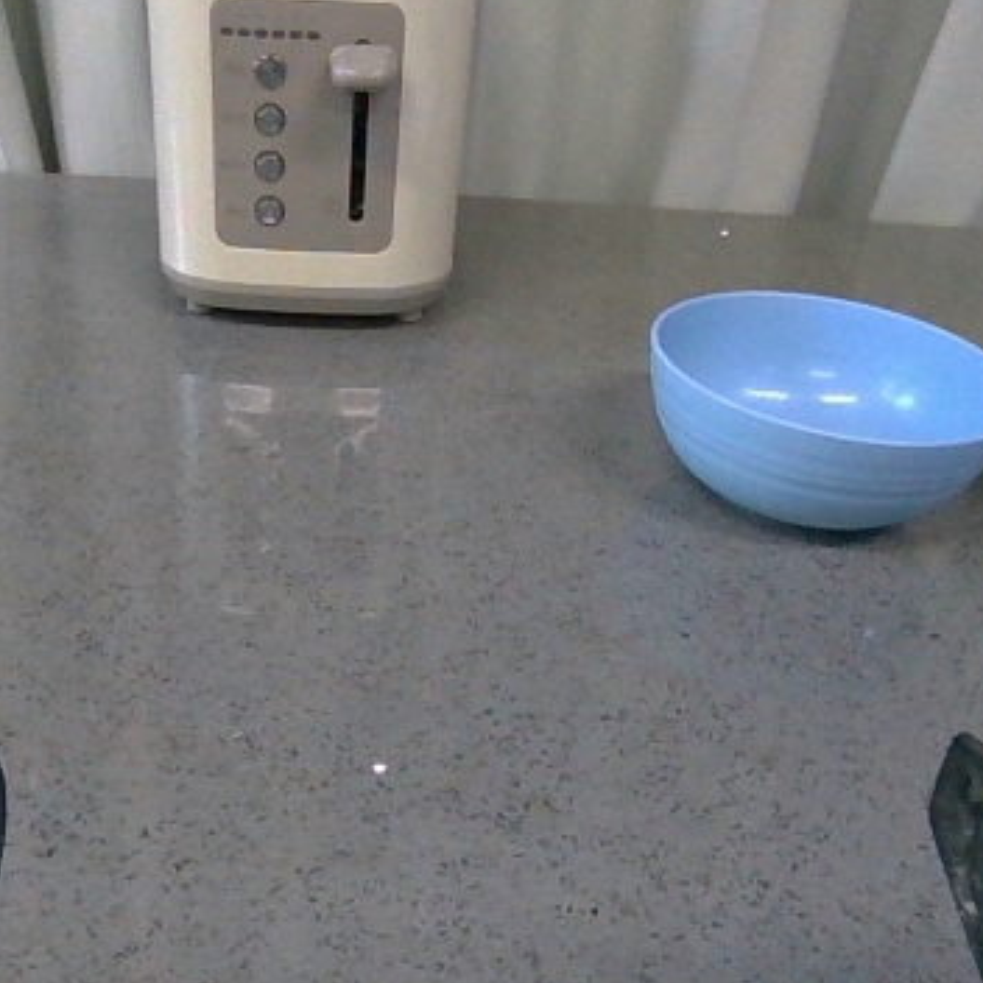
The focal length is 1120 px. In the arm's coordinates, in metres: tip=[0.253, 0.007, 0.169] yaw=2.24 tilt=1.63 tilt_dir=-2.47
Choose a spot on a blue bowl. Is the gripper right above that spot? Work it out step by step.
Blue bowl: at (878, 451)
Spot straight below the gripper: below the image
Gap right in the image ≈ 0.164 m
Gap up in the image ≈ 0.252 m
Image right, in the arm's axes = (cos(yaw), sin(yaw)) = (cos(2.24), sin(2.24)) = (-0.620, 0.784)
Image up, in the arm's axes = (-sin(yaw), cos(yaw)) = (-0.784, -0.620)
Move = gap right · image right + gap up · image up = 0.164 · (-0.620, 0.784) + 0.252 · (-0.784, -0.620) = (-0.299, -0.028) m
New position = tip + move = (0.253, 0.007) + (-0.299, -0.028) = (-0.046, -0.021) m
Distance to move = √((-0.299)² + (-0.028)²) = 0.300 m
Lined up (within 0.02 m)? 0.300 ≥ 0.02, so no
